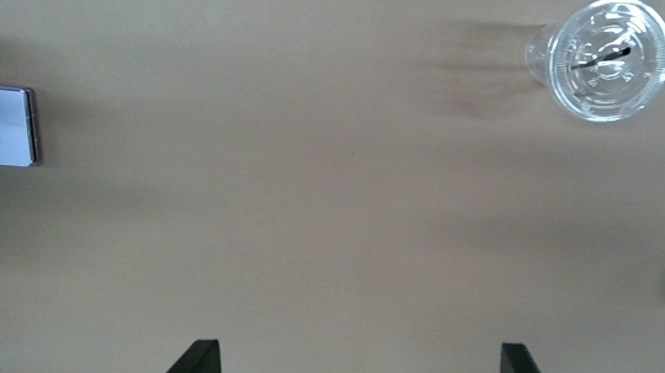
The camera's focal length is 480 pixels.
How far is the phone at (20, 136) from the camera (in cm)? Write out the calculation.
Physical size ≈ 8.4 cm
Edge pixels: (20, 88), (20, 165)
Size in pixels = 165 - 88 = 77 px
Distance = focal length * physical size / size in pixels = 480 * 8.4 / 77 = 52.4 cm
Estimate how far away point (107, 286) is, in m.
0.580
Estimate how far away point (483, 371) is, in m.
0.634
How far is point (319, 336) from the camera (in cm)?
61.0
